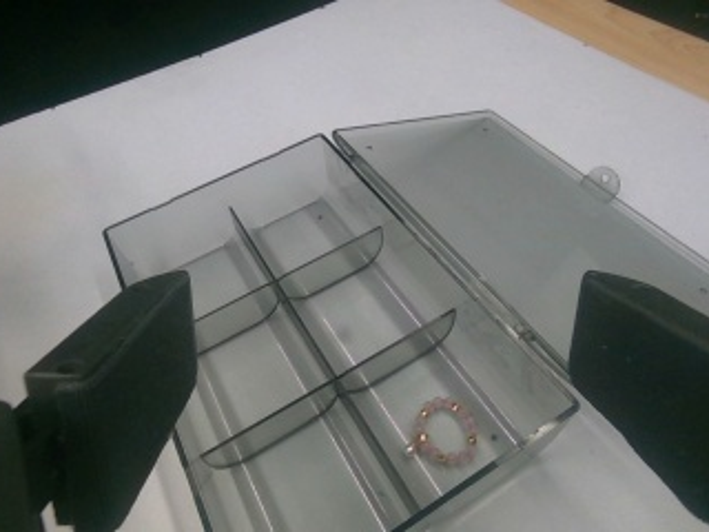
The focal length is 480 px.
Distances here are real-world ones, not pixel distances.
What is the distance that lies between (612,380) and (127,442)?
8.0 centimetres

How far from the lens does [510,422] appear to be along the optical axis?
8.02 inches

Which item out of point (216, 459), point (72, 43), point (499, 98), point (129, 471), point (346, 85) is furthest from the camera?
point (72, 43)

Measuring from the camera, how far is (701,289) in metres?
0.234

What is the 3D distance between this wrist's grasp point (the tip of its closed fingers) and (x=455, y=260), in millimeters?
99

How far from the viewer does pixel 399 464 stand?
195mm

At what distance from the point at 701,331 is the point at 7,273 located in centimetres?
33.1

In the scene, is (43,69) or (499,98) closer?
(499,98)

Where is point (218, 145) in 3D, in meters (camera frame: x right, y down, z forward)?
(-0.098, -0.086, 0.340)

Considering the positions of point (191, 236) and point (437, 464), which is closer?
point (437, 464)

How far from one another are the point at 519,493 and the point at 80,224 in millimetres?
287

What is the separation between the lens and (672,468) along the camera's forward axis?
7.6 cm

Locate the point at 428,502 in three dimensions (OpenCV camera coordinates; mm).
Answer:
(28, 91, 186)

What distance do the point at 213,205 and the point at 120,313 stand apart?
18.9 cm

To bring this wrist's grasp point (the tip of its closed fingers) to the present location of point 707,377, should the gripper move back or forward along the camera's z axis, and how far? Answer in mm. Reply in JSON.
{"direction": "back", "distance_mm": 44}

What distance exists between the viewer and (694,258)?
24.6cm

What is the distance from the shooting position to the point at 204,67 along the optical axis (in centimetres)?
40.7

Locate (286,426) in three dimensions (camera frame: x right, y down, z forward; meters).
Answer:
(-0.029, 0.067, 0.201)

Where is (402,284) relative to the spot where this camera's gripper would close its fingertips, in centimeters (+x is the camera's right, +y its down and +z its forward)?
(2.1, 0.3, 13.5)

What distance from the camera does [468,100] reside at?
0.349 meters

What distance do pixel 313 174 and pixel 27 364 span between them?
0.596 ft

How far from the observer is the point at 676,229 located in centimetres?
26.2

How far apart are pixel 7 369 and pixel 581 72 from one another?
413 mm

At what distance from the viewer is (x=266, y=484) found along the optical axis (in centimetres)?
19.5

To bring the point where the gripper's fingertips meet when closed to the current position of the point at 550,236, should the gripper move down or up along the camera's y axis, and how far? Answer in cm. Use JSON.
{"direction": "up", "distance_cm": 2.3}

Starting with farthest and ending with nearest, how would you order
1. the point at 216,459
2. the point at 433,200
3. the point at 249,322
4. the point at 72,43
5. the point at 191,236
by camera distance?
the point at 72,43, the point at 433,200, the point at 191,236, the point at 249,322, the point at 216,459

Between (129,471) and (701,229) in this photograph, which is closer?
(129,471)
